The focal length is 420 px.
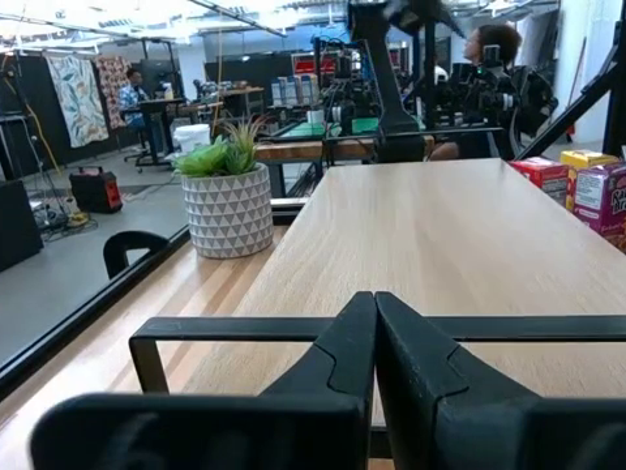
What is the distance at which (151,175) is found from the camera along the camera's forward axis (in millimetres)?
5898

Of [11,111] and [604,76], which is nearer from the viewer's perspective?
[604,76]

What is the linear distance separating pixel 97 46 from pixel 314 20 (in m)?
2.557

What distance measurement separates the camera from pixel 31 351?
43.3 cm

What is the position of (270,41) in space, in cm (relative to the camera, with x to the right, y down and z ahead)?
(-47.4, -218.5, 480.6)

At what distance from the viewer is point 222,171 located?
65.7cm

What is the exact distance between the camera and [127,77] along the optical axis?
5200 millimetres

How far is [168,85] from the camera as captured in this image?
5.216 m

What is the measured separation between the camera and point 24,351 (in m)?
0.434

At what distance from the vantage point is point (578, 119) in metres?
0.698

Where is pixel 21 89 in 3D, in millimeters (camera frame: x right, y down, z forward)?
(-2958, -1478, 4456)

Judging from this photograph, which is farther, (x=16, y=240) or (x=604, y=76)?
(x=16, y=240)

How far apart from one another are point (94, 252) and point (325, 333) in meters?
3.839

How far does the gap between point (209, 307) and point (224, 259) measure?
15.3 cm

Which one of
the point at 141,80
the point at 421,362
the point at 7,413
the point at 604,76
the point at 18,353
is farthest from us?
the point at 141,80

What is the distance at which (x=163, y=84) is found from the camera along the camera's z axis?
522.5cm

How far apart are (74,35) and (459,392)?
5.919m
